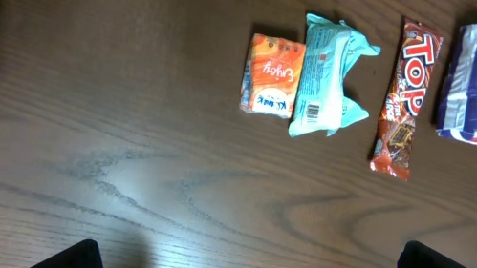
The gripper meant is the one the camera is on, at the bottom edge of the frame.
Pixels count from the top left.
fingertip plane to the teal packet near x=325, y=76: 23.9 centimetres
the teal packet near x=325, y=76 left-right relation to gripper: Right
